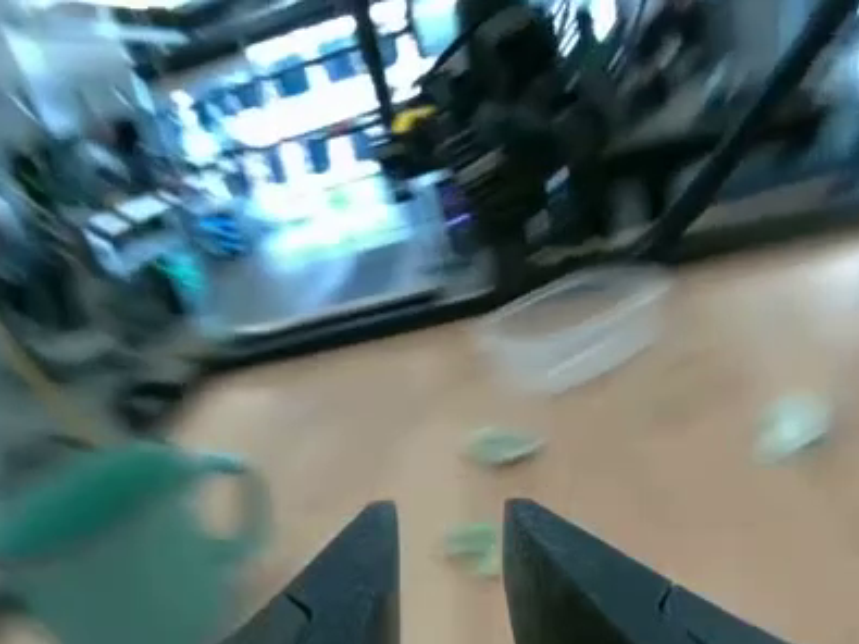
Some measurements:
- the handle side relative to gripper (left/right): left
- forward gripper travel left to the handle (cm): 26
